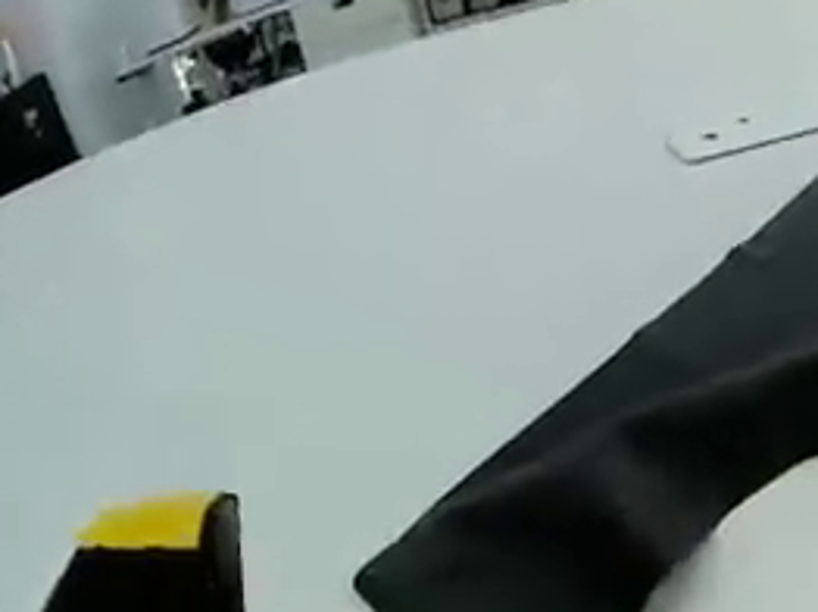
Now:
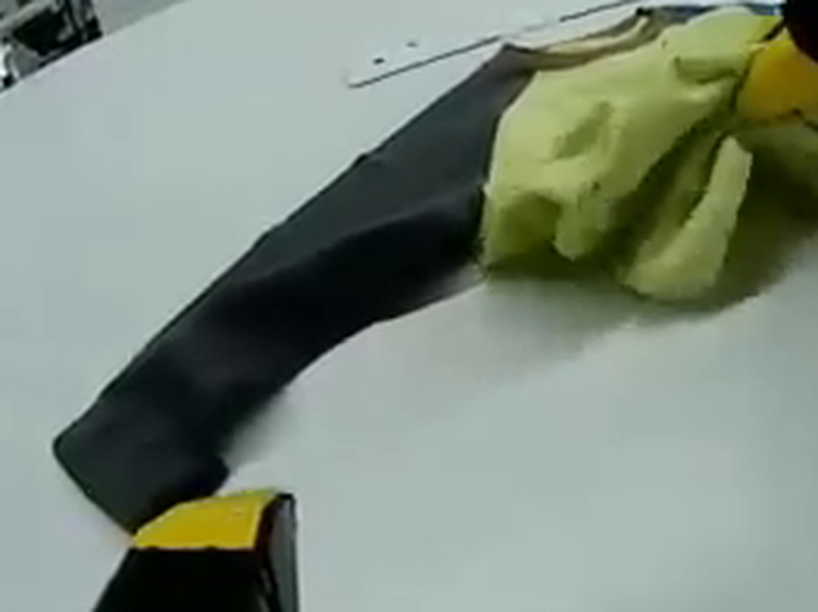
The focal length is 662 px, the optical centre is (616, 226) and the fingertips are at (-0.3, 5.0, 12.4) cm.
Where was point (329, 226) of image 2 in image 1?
[744, 339]
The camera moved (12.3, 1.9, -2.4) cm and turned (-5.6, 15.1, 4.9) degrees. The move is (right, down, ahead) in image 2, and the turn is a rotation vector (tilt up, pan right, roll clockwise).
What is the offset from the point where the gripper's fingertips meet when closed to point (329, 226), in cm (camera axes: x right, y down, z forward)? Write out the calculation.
In image 1: (744, 339)
Lens distortion: too large to triangulate
Depth by eye ≈ 32.9 cm
Right of the camera ≈ -15.3 cm
Down from the camera ≈ 0.0 cm
From the fingertips = (right, down, depth) − fingertips = (-15.3, 0.0, 32.9) − (-0.3, 5.0, 12.4) = (-15.0, -5.0, 20.5) cm
Between the fingers? no
